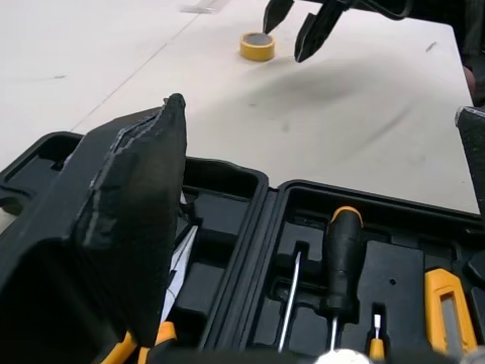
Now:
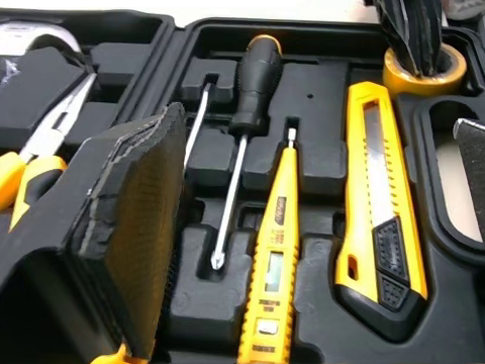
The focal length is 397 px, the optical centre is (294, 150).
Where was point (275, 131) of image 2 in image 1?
[364, 319]
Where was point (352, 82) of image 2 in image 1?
[428, 267]
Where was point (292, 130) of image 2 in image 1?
[377, 317]
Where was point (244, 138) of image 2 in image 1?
[335, 320]
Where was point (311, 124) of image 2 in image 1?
[396, 314]
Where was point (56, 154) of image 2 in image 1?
[168, 319]
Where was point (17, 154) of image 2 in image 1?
hidden
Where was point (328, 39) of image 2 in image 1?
[405, 218]
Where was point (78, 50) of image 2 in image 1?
[181, 198]
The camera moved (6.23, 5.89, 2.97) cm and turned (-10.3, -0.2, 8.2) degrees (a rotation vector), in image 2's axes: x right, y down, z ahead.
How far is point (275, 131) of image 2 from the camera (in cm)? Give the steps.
In image 1: (364, 319)
Lens distortion: small
Corrected for the turn = (364, 319) rotated by (10.3, 0.2, -8.2) degrees = (379, 229)
Parallax in x = 379 - 275 = 104 px
Pixels from centre = 379 - 294 = 85 px
Depth = (focal length * move right - pixels from centre * move ahead) / parallax = (397 * 6.23 - 85 * 2.97) / 104 = (2473.31 - 252.45) / 104 = 2220.86 / 104 = 21.4 cm
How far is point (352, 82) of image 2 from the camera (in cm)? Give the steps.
In image 1: (428, 267)
Lens distortion: small
Corrected for the turn = (428, 267) rotated by (10.3, 0.2, -8.2) degrees = (435, 173)
Parallax in y = 173 - 82 = 91 px
Pixels from centre = 173 - 150 = 23 px
Depth = (focal length * move down - pixels from centre * move ahead) / parallax = (397 * 5.89 - 23 * 2.97) / 91 = (2338.33 - 68.31) / 91 = 2270.02 / 91 = 24.9 cm
